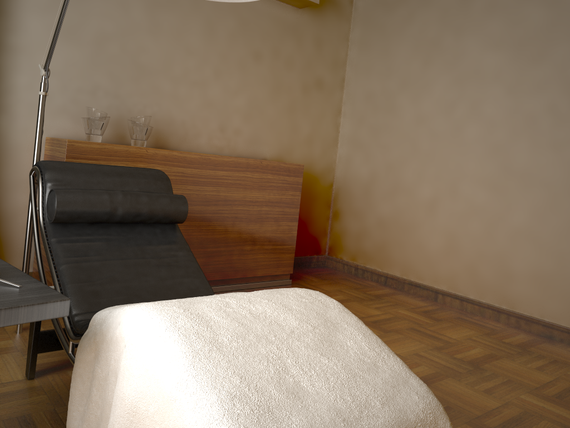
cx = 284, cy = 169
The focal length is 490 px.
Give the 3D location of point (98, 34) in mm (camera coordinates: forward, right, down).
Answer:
(3045, -1157, -838)

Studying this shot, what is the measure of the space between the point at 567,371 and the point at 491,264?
92cm

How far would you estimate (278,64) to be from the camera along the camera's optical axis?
3965mm

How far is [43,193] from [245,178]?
4.94ft

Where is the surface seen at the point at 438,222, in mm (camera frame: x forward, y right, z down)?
(3636, 1138, 387)

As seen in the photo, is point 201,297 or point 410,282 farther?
point 410,282

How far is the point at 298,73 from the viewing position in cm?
411

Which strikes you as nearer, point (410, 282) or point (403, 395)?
point (403, 395)

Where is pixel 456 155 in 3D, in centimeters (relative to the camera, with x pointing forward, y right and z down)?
(356, 124, -10)

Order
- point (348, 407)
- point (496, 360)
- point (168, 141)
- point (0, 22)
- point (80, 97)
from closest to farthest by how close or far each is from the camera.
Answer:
point (348, 407) < point (496, 360) < point (0, 22) < point (80, 97) < point (168, 141)

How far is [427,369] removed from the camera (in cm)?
231

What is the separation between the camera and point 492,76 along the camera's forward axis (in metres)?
3.40

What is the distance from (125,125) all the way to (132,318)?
2212 mm

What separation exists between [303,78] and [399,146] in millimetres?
983

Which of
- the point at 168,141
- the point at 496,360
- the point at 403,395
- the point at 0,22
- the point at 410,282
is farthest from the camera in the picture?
the point at 410,282

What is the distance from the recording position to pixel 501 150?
3.31 m

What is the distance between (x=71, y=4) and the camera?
115 inches

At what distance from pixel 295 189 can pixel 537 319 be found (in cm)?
177

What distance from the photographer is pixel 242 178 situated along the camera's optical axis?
10.8 feet

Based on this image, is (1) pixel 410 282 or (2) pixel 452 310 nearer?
(2) pixel 452 310

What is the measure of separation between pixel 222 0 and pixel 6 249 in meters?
2.07

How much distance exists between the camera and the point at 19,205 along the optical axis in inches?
112

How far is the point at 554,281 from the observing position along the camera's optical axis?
3.01 metres
